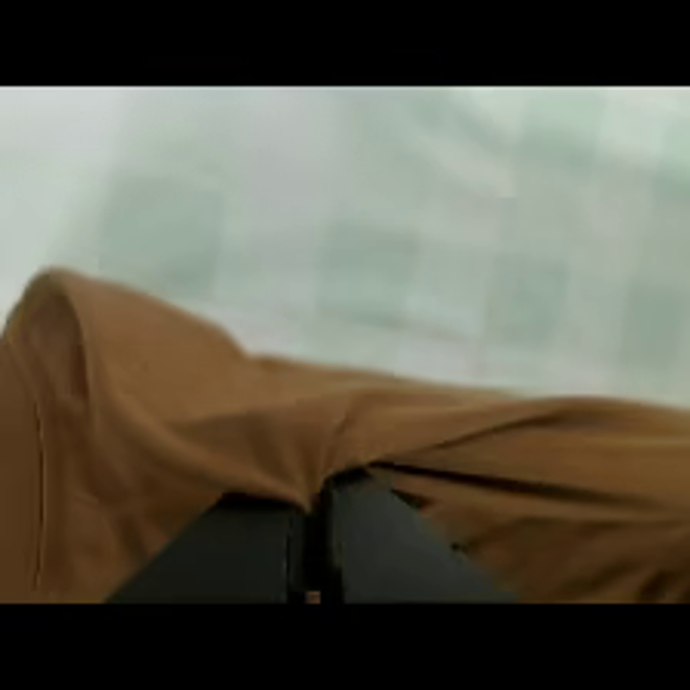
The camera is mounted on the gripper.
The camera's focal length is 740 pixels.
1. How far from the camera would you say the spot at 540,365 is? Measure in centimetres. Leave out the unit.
32.8
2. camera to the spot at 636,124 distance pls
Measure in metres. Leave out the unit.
0.336
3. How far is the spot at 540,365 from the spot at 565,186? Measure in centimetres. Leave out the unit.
7.9
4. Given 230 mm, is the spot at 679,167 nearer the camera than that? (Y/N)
N
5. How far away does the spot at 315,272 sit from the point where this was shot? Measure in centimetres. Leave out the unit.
27.4
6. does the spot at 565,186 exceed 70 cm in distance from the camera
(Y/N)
N
